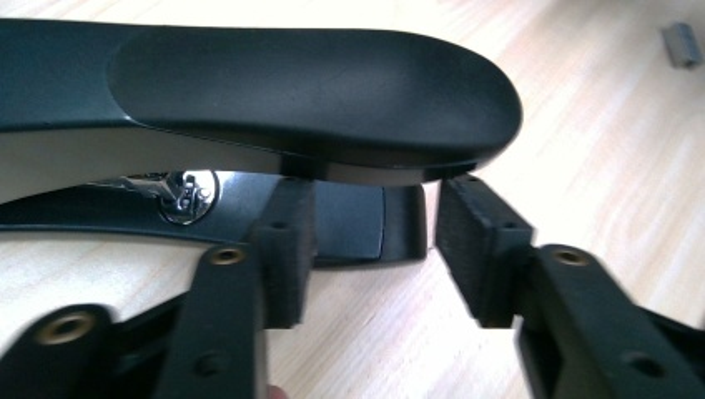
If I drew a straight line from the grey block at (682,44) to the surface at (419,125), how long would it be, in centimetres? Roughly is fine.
Close to 28 cm.
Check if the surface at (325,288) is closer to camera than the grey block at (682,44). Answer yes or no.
Yes
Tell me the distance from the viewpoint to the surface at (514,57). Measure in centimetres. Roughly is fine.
Estimated at 23 cm.
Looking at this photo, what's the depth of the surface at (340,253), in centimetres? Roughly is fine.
Maybe 16 cm.
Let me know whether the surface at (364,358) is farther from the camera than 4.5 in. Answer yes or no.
Yes
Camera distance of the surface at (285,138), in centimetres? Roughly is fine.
About 9 cm from the camera.
